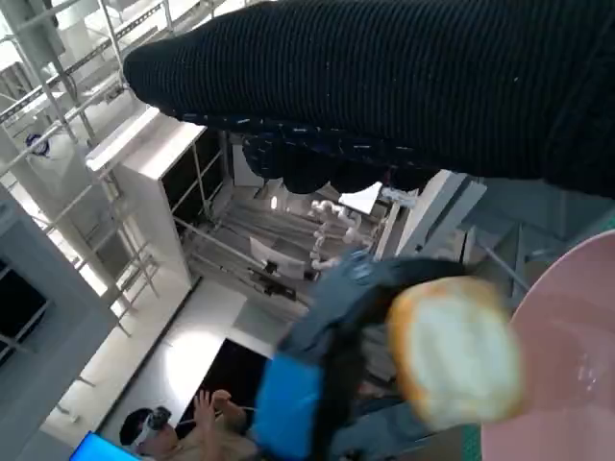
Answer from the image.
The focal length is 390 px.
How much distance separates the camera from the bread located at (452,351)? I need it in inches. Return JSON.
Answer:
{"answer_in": 5}
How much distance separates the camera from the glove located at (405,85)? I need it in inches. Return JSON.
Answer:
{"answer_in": 3}
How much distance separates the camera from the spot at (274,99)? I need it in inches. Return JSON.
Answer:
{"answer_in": 3}
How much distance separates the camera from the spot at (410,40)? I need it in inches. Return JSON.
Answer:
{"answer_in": 3}
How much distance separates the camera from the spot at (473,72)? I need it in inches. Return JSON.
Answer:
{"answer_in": 3}
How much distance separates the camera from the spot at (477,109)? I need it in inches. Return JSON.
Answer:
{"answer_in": 3}
